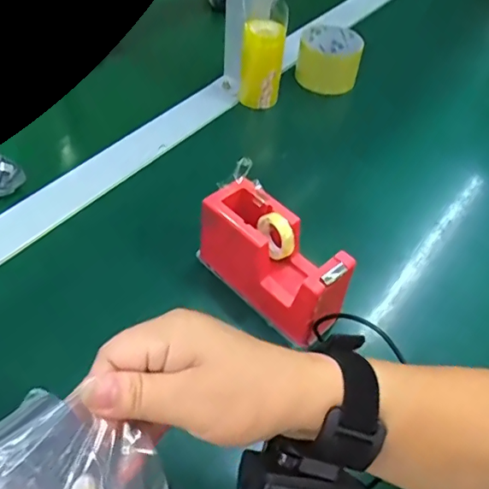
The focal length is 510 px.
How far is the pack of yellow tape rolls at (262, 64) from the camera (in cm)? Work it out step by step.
Opposite edges: (266, 19), (256, 109)
Physical size ≈ 11.1 cm
Size in pixels = √((266 − 256)² + (109 − 19)²) = 91 px
Distance from the camera = focal length × physical size / size in pixels = 510 × 11.1 / 91 = 62.2 cm
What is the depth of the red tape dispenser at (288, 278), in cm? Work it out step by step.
Opposite edges: (201, 203), (341, 308)
Physical size ≈ 14.5 cm
Size in pixels = √((341 − 201)² + (308 − 203)²) = 175 px
Distance from the camera = focal length × physical size / size in pixels = 510 × 14.5 / 175 = 42.3 cm
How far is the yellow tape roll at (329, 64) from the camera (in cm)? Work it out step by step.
Opposite edges: (330, 25), (330, 95)
Physical size ≈ 9.6 cm
Size in pixels = 95 − 25 = 70 px
Distance from the camera = focal length × physical size / size in pixels = 510 × 9.6 / 70 = 69.9 cm
